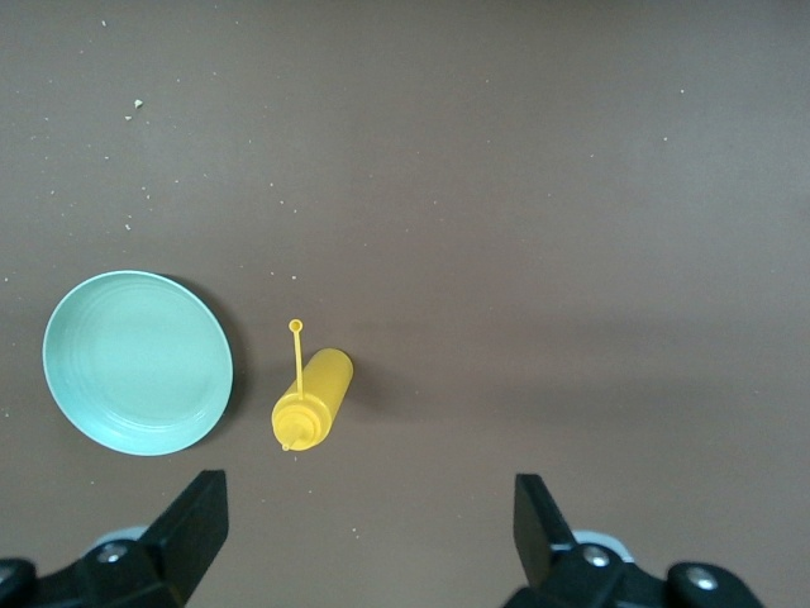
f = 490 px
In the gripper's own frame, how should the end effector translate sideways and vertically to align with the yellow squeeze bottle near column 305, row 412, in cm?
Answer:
left 7 cm; down 5 cm
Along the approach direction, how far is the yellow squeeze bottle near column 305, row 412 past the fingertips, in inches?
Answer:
8 in
